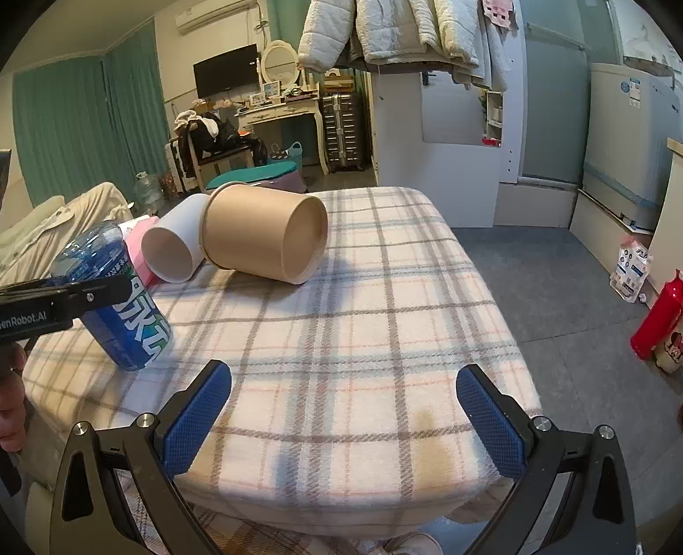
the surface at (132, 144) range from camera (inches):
96
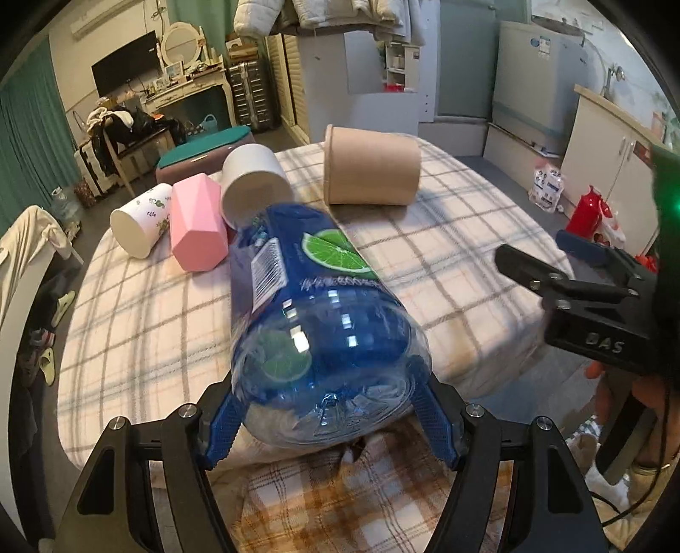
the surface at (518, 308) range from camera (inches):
7
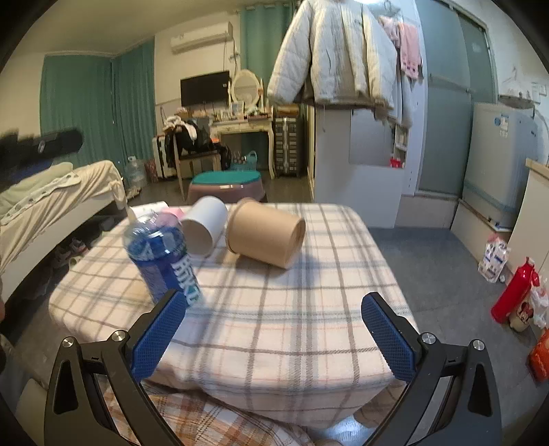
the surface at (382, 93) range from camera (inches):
29
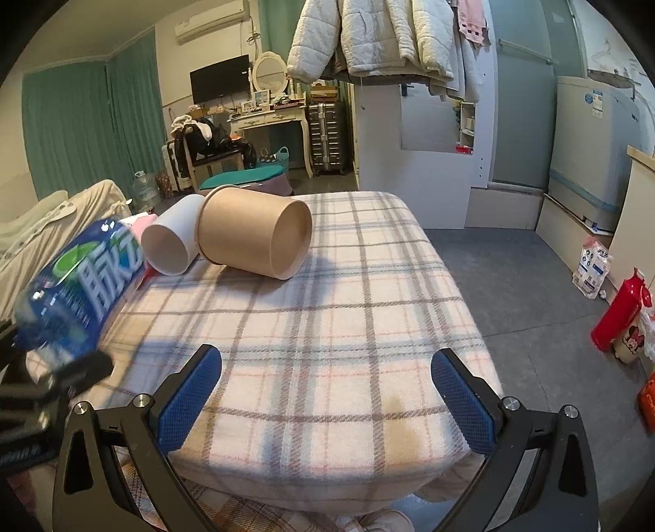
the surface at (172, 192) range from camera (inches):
97
